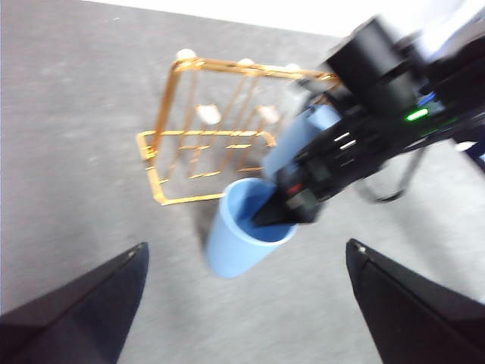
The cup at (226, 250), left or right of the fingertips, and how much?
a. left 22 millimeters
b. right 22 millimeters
a.
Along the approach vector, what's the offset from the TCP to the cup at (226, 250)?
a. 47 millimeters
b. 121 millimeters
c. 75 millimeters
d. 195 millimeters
d.
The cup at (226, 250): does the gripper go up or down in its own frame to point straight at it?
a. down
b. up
a.
